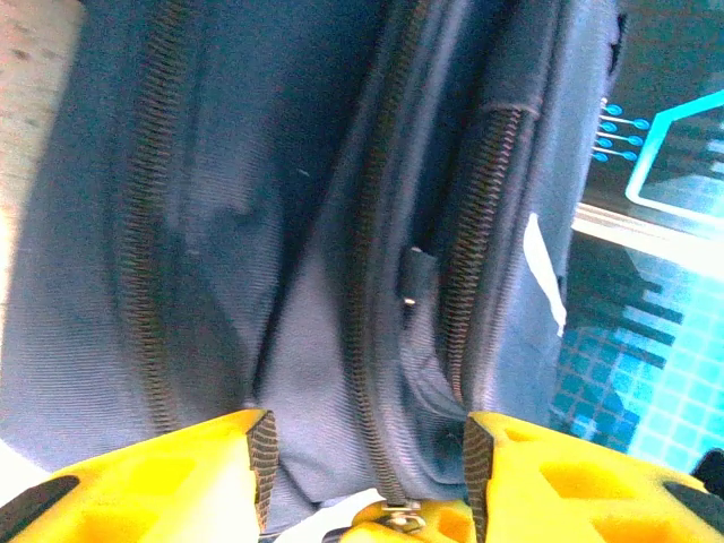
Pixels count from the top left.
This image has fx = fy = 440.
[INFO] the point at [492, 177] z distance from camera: 10 cm
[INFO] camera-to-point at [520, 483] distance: 6 cm
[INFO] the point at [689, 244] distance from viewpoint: 77 cm
